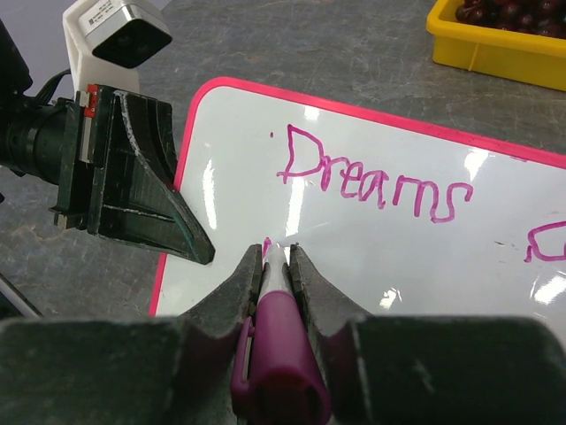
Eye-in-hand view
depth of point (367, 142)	19 centimetres
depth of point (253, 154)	22 centimetres
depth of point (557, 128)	36 centimetres
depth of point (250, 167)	22 centimetres
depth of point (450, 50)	41 centimetres
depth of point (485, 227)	17 centimetres
